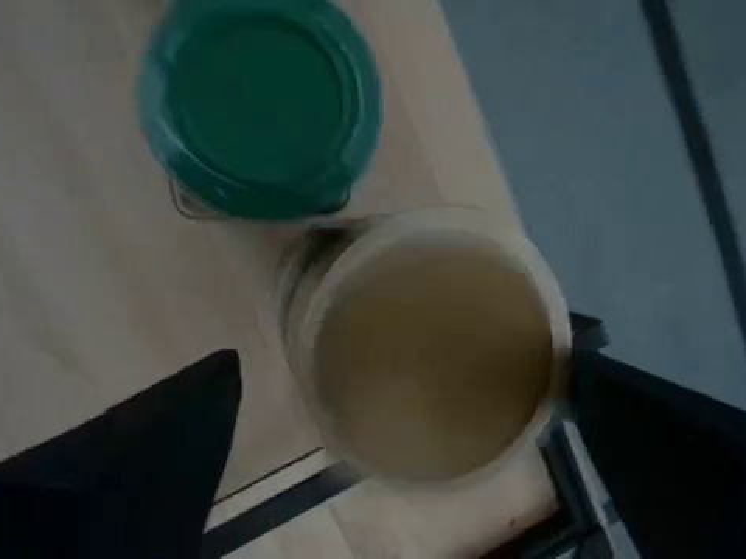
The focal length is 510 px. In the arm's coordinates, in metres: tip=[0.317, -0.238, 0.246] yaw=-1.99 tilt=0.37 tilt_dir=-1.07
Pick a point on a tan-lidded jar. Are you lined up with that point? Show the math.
Tan-lidded jar: pixel (421, 337)
Spot straight below the gripper: (404, 368)
Offset right in the image ~ 0.001 m
Offset up in the image ~ 0.008 m
Image right, in the arm's axes = (cos(yaw), sin(yaw)) = (cos(-1.99), sin(-1.99)) = (-0.407, -0.913)
Image up, in the arm's axes = (-sin(yaw), cos(yaw)) = (0.913, -0.407)
Move = offset right * image right + offset up * image up = 0.001 * (-0.407, -0.913) + 0.008 * (0.913, -0.407) = (0.007, -0.004) m
Target = tip + move = (0.317, -0.238) + (0.007, -0.004) = (0.324, -0.242) m
Distance to move = sqrt(0.007**2 + (-0.004)**2) = 0.008 m
Lined up (within 0.02 m)? 0.008 < 0.02, so yes
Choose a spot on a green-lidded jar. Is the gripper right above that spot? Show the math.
Green-lidded jar: pixel (260, 106)
Spot straight below the gripper: (404, 368)
Offset right in the image ~ -0.031 m
Offset up in the image ~ 0.052 m
Image right, in the arm's axes = (cos(yaw), sin(yaw)) = (cos(-1.99), sin(-1.99)) = (-0.407, -0.913)
Image up, in the arm's axes = (-sin(yaw), cos(yaw)) = (0.913, -0.407)
Move = offset right * image right + offset up * image up = -0.031 * (-0.407, -0.913) + 0.052 * (0.913, -0.407) = (0.060, 0.007) m
Target = tip + move = (0.317, -0.238) + (0.060, 0.007) = (0.377, -0.231) m
Distance to move = sqrt(0.060**2 + 0.007**2) = 0.060 m
Lined up (within 0.02 m)? 0.060 >= 0.02, so no
